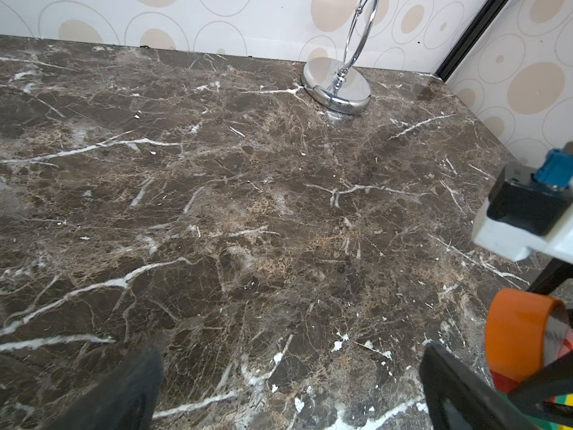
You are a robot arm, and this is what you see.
Prompt: Checking: how far is the silver hooked stand located at column 338, row 88 from my camera right now? Give it in centimeters. Return JSON.
Response: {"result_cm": 49.2}

Prompt: Find the real distance, not the image one, between the spot at pixel column 82, row 335 and the orange half-round lego dome located at column 517, row 333. Give it in centimeters. Return JSON.
Response: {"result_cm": 32.6}

Prompt: Compute the depth of the spot at pixel column 496, row 273 in camera coordinates. Give it in centimeters. Return JSON.
Response: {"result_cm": 38.4}

